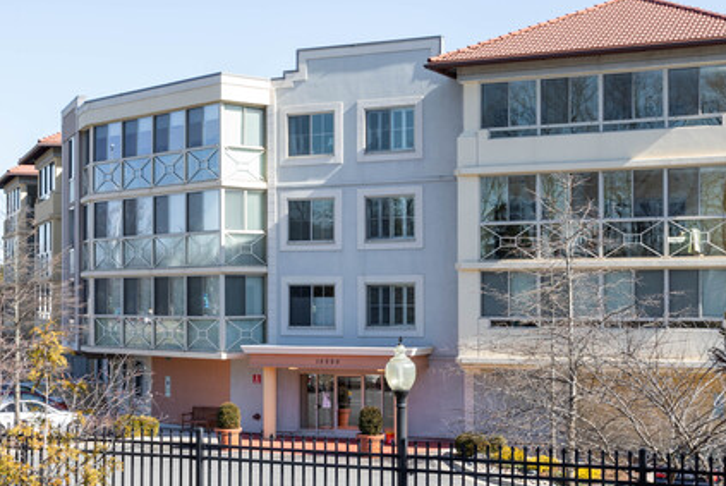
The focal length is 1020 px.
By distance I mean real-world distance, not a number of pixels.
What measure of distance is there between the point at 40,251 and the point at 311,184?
1919cm

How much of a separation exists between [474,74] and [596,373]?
42.8 feet

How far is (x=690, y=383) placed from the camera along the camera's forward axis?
67.6 ft

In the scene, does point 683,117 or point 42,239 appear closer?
point 683,117

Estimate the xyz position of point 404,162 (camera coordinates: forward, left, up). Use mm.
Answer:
(32485, -1317, 2578)

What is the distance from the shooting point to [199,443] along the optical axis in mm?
11724

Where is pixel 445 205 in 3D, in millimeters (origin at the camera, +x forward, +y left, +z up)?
(31854, -2586, 1184)

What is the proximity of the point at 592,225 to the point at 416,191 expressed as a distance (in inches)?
255

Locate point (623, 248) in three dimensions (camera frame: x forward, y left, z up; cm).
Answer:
(2822, -728, -14)

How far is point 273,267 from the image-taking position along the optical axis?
34045 millimetres

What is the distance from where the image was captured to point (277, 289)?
33941 millimetres

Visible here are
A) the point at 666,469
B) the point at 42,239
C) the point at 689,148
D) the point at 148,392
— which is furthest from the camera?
the point at 42,239

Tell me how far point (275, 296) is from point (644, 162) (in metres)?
12.9

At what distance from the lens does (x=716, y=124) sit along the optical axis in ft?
90.7

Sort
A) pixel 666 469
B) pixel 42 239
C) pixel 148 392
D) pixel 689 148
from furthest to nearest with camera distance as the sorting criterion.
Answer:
pixel 42 239 → pixel 148 392 → pixel 689 148 → pixel 666 469

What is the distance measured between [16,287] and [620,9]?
2208 cm

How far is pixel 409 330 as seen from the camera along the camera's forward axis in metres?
32.4

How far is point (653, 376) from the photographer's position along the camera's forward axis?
15.6 m

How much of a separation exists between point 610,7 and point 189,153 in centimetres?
1446

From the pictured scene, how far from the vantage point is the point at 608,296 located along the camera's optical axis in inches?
1096

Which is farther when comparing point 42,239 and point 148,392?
point 42,239

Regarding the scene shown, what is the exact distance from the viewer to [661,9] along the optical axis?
98.2 ft

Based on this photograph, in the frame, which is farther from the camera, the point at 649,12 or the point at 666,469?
the point at 649,12
